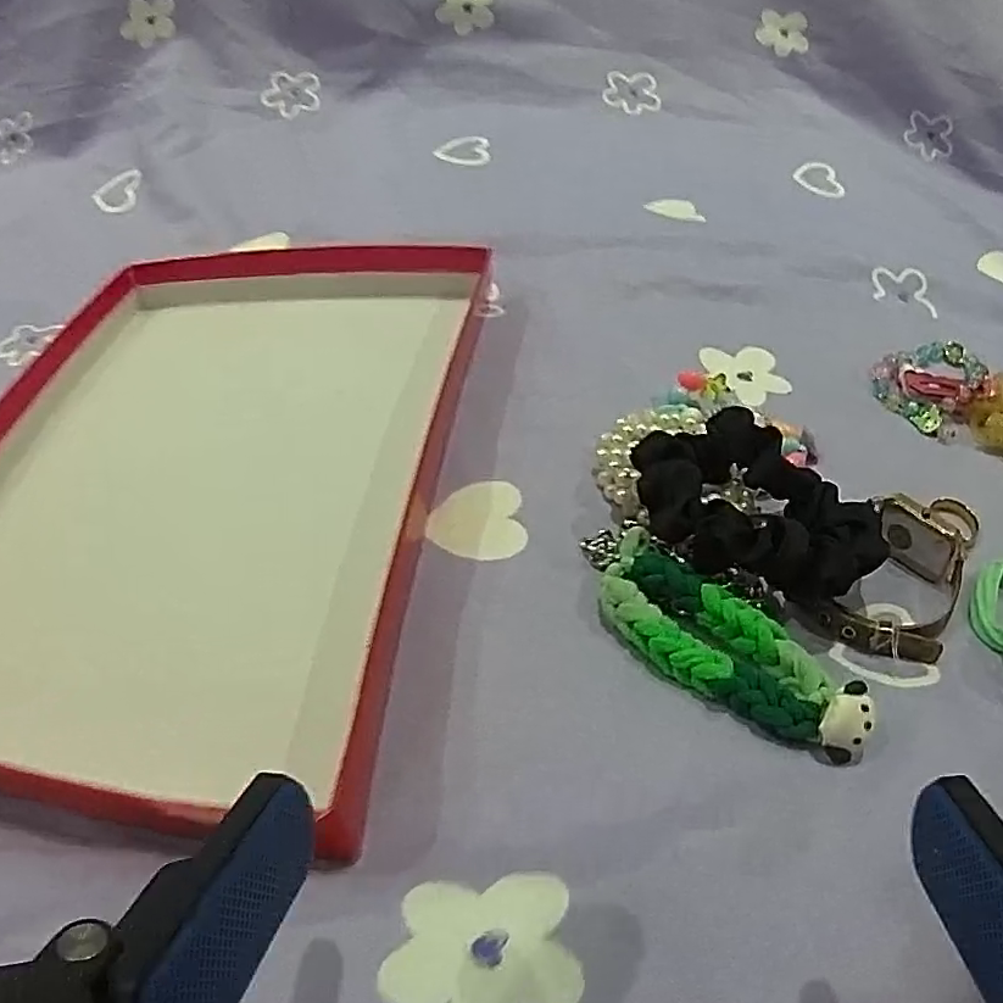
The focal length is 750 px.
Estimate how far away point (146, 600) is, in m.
0.220
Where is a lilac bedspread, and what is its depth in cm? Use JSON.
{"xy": [772, 93], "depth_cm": 49.2}
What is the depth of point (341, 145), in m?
0.418
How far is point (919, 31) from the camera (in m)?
0.456
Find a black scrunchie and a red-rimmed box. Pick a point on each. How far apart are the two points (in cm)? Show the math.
Black scrunchie: at (813, 549), depth ~ 22.5 cm
Red-rimmed box: at (143, 598), depth ~ 22.0 cm
Gap in the image plane ~ 22.1 cm
Depth gap = 22.5 - 22.0 = 0.5 cm
Total distance = sqrt(gap in the image plane**2 + depth gap**2) = sqrt(22.1**2 + 0.5**2) = 22.1 cm
